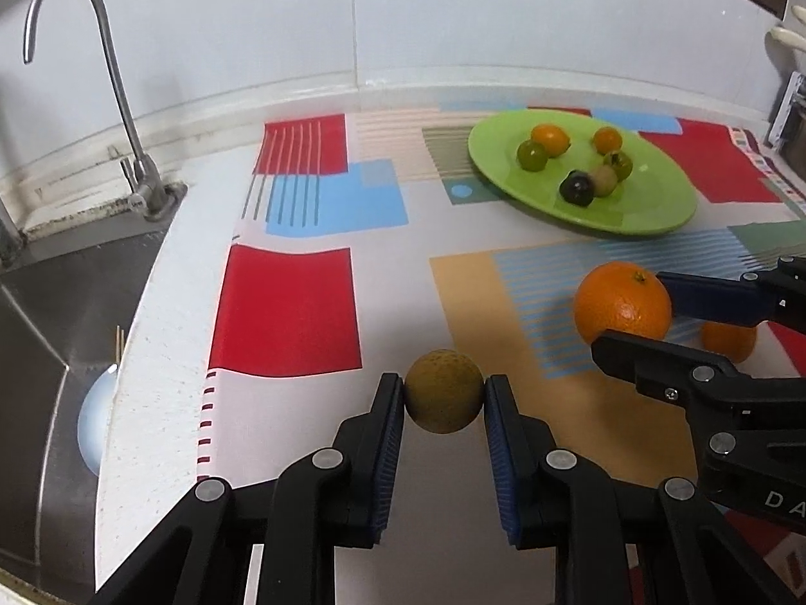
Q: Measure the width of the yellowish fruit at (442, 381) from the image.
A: 2.3 centimetres
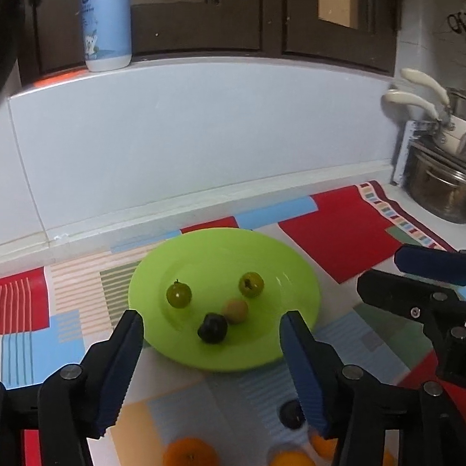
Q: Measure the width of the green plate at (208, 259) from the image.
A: 21.2 centimetres
